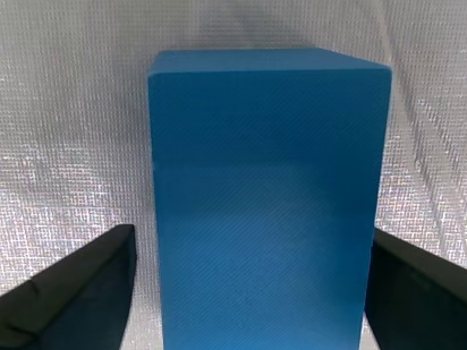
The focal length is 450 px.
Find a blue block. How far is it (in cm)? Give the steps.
Location: (265, 246)
Edge pixels: (158, 245), (372, 241)
Span in pixels = √((372 − 158)² + (245 − 241)²) = 214 px
True span ≈ 4.0 cm
Depth = focal length × true span ÷ span in pixels = 450 × 4.0 ÷ 214 = 8.4 cm
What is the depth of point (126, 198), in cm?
12.1
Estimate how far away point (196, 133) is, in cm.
7.3
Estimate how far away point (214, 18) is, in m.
0.11
